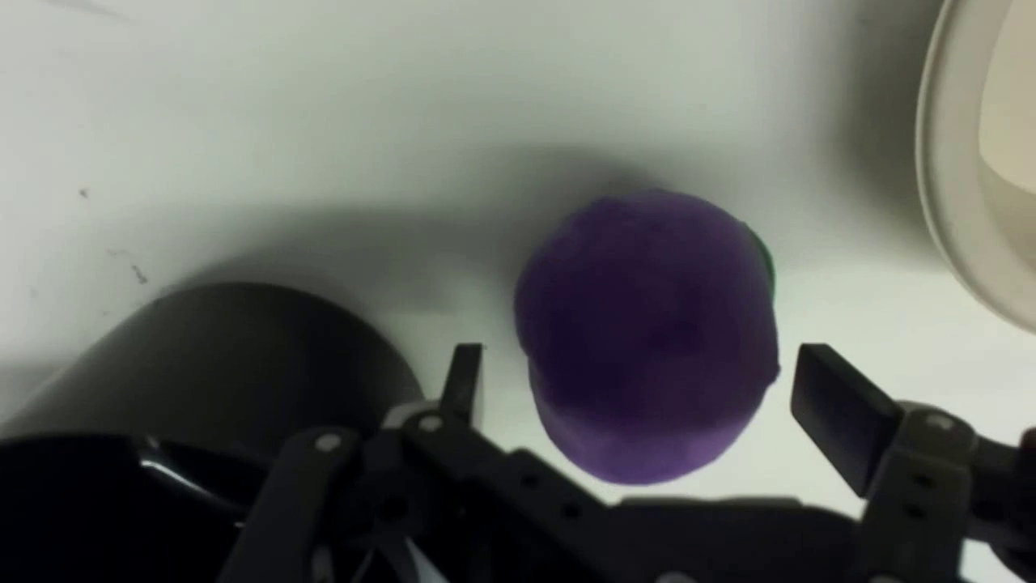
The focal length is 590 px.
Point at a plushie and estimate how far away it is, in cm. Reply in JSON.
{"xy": [647, 340], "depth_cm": 13.3}
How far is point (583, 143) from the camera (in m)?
0.173
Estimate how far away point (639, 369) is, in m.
0.134
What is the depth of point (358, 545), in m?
0.114
